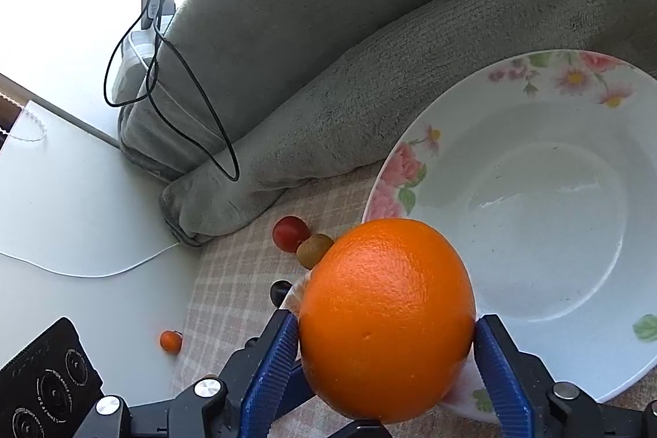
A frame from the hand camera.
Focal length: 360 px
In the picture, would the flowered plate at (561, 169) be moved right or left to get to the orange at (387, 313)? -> left
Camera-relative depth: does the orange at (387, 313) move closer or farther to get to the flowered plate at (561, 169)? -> farther
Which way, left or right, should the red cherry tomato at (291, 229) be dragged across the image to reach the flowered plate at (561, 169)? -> right
